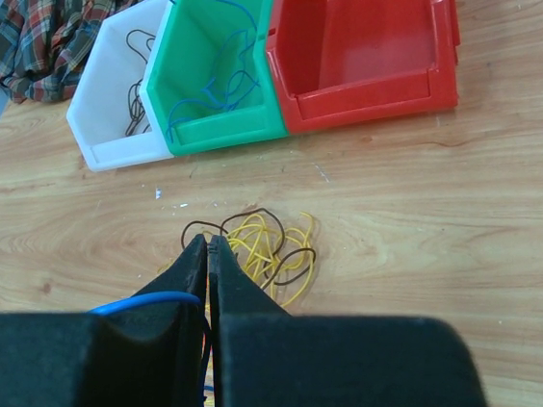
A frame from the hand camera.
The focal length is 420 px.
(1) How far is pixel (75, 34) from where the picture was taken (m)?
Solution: 0.609 meters
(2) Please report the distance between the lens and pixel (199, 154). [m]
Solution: 0.411 meters
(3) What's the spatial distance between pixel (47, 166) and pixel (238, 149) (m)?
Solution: 0.328 meters
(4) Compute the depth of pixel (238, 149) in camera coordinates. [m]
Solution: 0.388 meters
